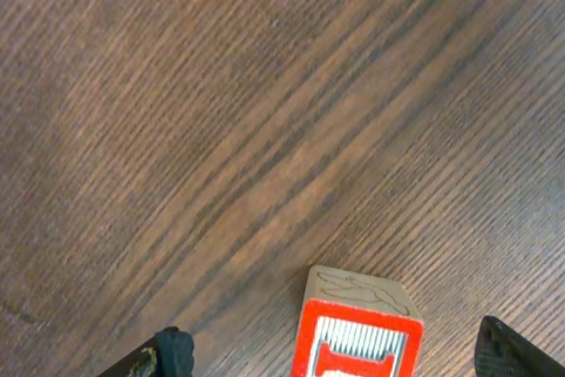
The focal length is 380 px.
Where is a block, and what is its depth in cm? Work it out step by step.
Pixel: (360, 332)
Edges: (296, 335), (416, 359)
Size in the image = √((416 - 296)² + (359 - 335)²) = 122 px
Actual size ≈ 3.0 cm
Distance from the camera = focal length × actual size / size in the image = 380 × 3.0 / 122 = 9.3 cm
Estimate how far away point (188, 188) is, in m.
0.121
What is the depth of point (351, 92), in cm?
11.4
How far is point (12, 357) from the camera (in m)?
0.131
